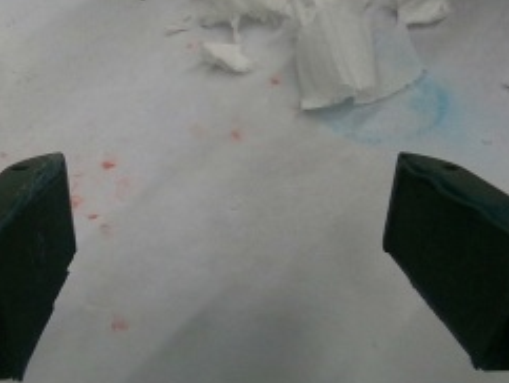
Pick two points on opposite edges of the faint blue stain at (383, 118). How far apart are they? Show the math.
Real size ~ 4.0 cm
Edge pixels: (340, 133), (448, 97)
Size in pixels = sqrt((448 - 340)**2 + (133 - 97)**2) = 114 px
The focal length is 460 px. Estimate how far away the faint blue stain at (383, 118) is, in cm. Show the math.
Depth = focal length * real size / size in pixels = 460 * 4.0 / 114 = 16.1 cm
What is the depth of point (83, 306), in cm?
13.3
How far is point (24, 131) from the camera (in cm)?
17.5
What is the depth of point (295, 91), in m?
0.17
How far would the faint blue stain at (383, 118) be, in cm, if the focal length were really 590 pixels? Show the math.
Depth = focal length * real size / size in pixels = 590 * 4.0 / 114 = 20.7 cm
